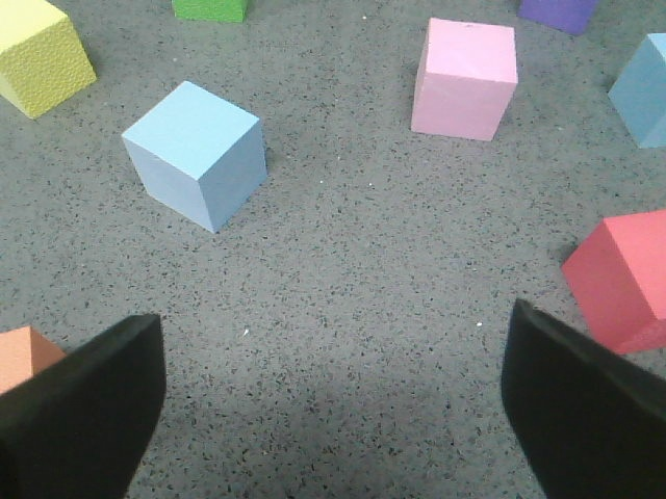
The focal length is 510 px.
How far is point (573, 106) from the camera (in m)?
0.42
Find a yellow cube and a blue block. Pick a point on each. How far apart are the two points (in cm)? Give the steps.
Yellow cube: pixel (35, 57), depth ≈ 36.4 cm
Blue block: pixel (642, 75), depth ≈ 38.5 cm
Offset across the image ≈ 44.2 cm
Depth offset = 38.5 - 36.4 = 2.1 cm
Straight-line distance = sqrt(offset across the image^2 + depth offset^2) = sqrt(44.2^2 + 2.1^2) = 44.2 cm
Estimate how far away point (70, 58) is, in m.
0.39
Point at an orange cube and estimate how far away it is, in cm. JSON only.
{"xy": [27, 352], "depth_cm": 23.5}
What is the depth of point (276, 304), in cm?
31.8
